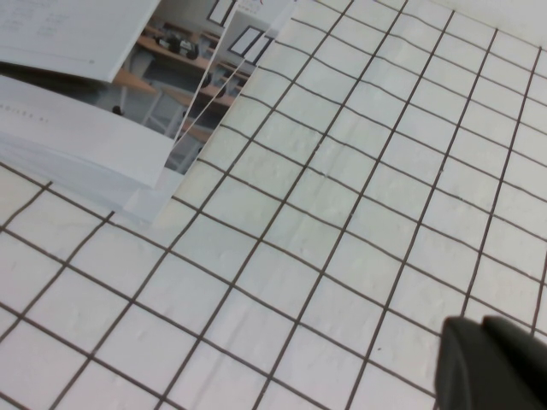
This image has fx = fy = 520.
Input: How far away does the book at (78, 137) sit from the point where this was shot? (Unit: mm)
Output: approximately 357 millimeters
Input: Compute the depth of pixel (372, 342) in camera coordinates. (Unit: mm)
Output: approximately 332 millimeters
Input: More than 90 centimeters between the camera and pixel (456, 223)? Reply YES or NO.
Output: NO
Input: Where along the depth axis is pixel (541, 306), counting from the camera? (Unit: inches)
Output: approximately 14.5 inches
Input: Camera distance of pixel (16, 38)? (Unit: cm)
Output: approximately 37.9 centimeters
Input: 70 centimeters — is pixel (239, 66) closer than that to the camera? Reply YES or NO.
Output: YES
